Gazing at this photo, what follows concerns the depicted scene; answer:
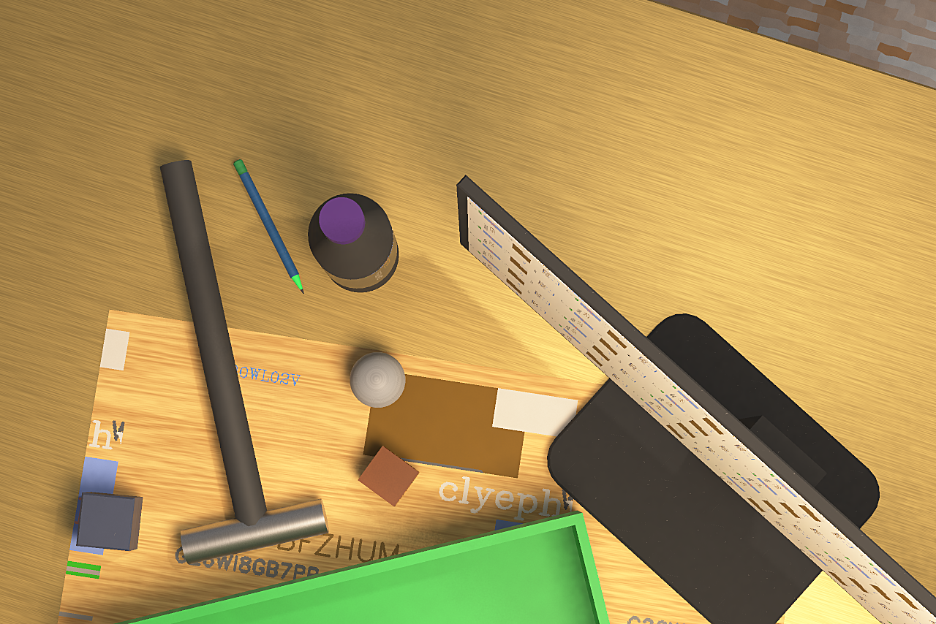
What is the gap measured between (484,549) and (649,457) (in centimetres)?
14.6

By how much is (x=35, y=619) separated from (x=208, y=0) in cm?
50.1

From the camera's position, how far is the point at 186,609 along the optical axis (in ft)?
4.959

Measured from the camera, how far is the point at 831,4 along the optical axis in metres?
2.412

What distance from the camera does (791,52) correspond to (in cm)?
160.7

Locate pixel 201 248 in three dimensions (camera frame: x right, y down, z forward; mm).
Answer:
(-205, -49, 1573)

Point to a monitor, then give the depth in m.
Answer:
(670, 481), 1.572 m

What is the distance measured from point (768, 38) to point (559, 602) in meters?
0.471

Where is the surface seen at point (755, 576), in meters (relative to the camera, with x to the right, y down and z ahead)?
(0.221, 0.203, 1.566)

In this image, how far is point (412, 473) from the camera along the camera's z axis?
1.555 m

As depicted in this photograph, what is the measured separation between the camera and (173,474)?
1.584m

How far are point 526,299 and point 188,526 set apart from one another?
334 mm

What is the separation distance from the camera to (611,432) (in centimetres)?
157.5

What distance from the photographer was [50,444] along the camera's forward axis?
5.204ft

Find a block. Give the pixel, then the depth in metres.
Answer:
[388,476], 1.555 metres

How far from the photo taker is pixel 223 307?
5.228 feet
